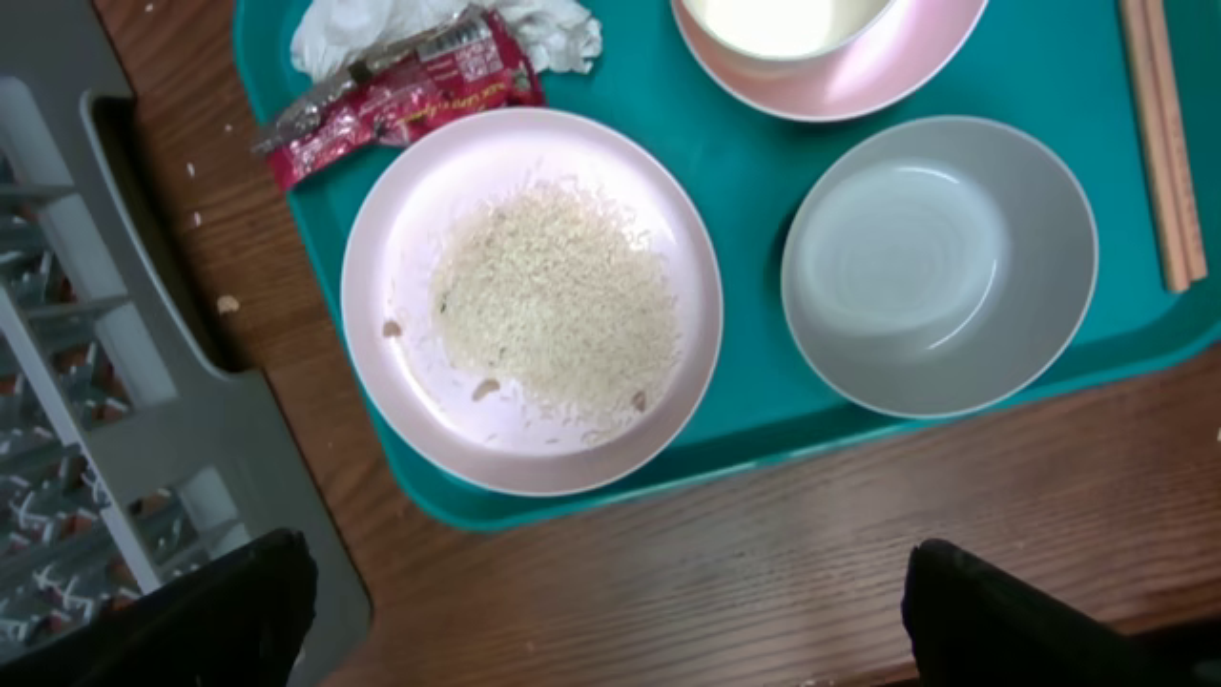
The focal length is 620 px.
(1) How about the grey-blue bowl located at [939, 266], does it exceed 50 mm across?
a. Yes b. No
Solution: a
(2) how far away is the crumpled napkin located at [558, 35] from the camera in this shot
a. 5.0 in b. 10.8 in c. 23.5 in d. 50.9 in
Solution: b
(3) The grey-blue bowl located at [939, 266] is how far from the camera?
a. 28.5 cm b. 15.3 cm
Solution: a
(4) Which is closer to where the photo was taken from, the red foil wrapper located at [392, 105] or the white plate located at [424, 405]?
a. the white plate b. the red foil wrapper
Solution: b
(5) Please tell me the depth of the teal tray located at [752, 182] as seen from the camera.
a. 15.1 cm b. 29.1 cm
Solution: b
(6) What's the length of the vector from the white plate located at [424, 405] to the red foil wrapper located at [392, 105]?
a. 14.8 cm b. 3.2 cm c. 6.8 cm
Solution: a
